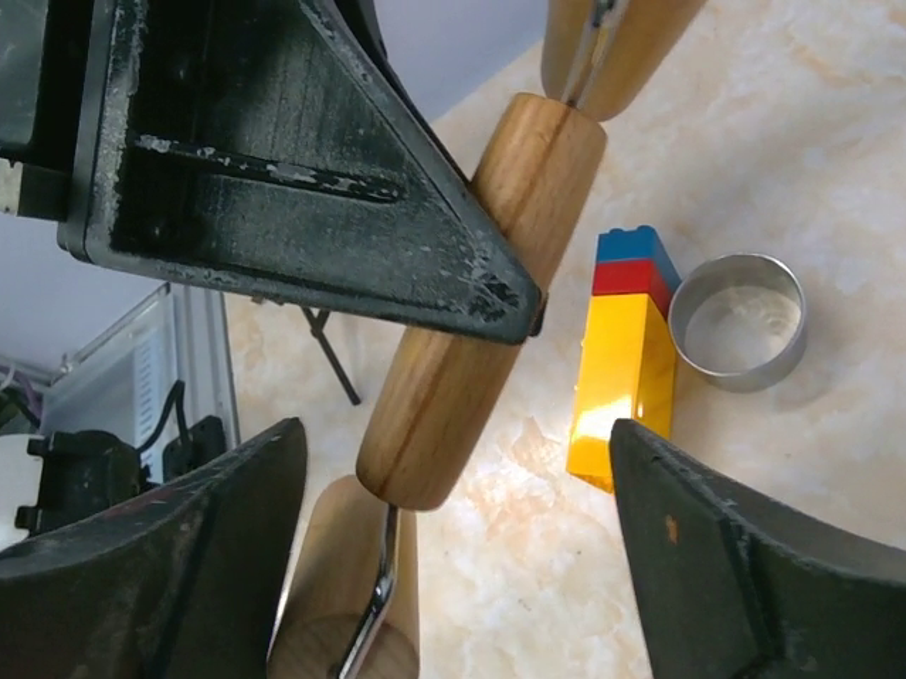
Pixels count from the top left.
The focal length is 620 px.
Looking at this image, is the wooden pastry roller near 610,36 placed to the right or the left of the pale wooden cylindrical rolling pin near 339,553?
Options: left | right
right
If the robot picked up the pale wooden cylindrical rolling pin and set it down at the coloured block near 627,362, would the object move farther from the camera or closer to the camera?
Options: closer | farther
farther
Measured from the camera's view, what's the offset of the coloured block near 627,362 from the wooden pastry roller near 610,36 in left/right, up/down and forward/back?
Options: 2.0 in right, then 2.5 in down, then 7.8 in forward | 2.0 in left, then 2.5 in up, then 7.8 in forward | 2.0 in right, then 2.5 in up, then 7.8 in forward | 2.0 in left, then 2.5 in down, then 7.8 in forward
2.0 in right, then 2.5 in down, then 7.8 in forward
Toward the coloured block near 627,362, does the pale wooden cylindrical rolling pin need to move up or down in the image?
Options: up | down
up
